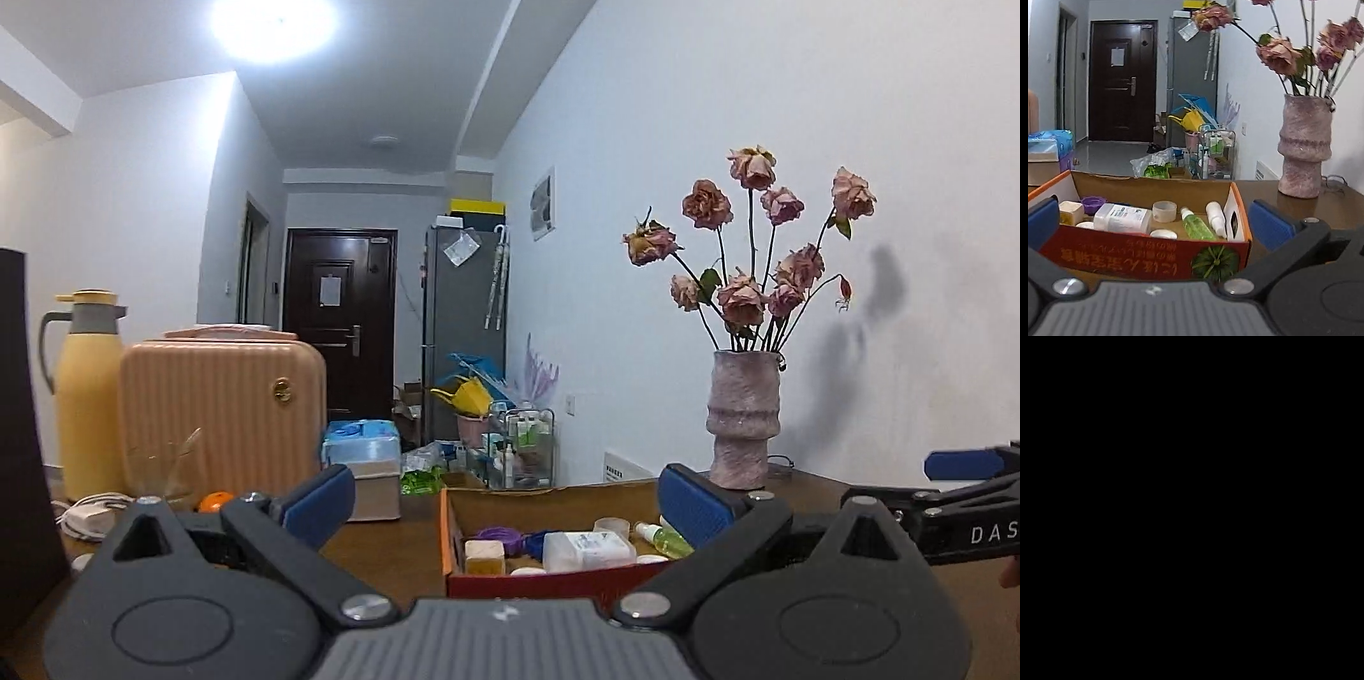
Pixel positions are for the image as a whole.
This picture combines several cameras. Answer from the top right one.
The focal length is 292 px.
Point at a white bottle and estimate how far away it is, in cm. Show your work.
Location: (1122, 218)
Edge pixels: (1094, 215), (1151, 222)
Apparent size = √((1151 − 1094)² + (222 − 215)²) = 57 px
True size ≈ 8.7 cm
Depth = focal length × true size / apparent size = 292 × 8.7 / 57 = 44.6 cm
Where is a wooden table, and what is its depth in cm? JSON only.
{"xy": [1349, 222], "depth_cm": 46.8}
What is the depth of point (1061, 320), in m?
0.044
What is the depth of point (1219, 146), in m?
2.079
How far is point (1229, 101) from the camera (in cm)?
252.2
